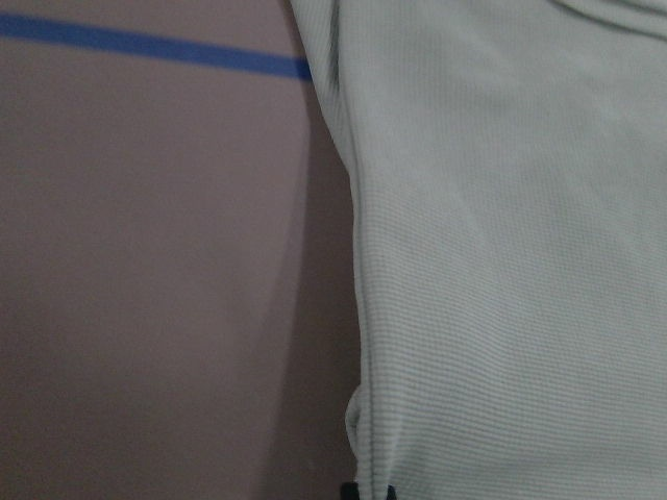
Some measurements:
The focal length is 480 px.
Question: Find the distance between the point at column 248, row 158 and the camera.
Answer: 20.0 centimetres

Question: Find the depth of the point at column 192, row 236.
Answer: 18.7 centimetres

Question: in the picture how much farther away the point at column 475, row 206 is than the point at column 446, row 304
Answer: 3.8 centimetres

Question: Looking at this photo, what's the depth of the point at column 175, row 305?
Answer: 18.0 centimetres

